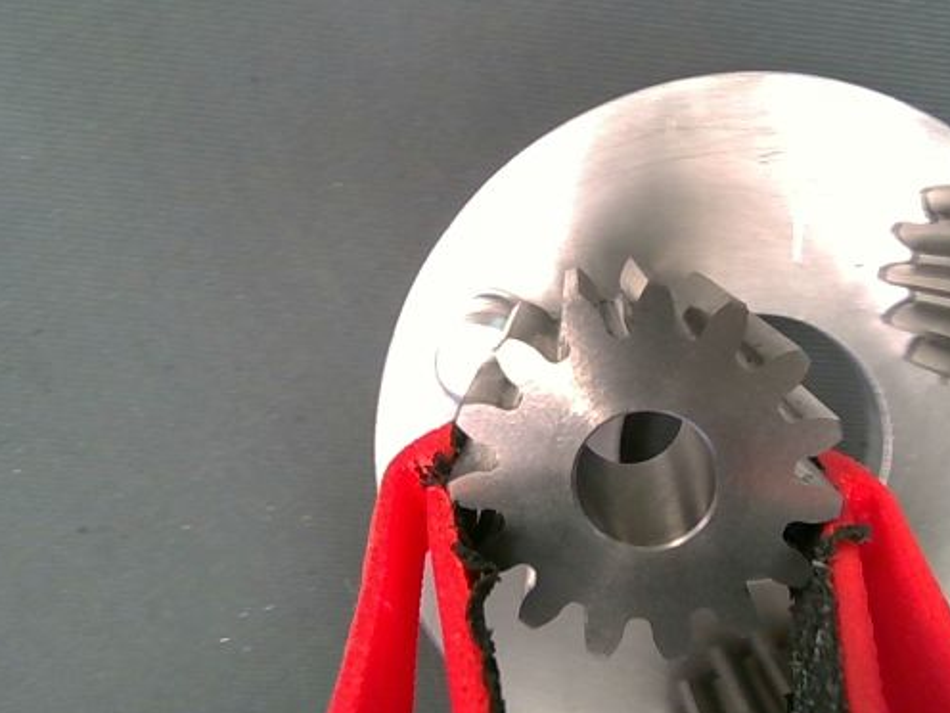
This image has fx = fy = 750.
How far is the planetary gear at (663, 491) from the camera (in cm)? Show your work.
True size ≈ 4.1 cm
Opposite edges: (561, 299), (735, 625)
Size in pixels = √((735 - 561)² + (625 - 299)²) = 370 px
Depth = focal length · true size / size in pixels = 750 · 4.1 / 370 = 8.3 cm
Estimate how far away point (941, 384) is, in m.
0.133
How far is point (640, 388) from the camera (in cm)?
7.8
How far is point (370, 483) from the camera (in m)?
0.138
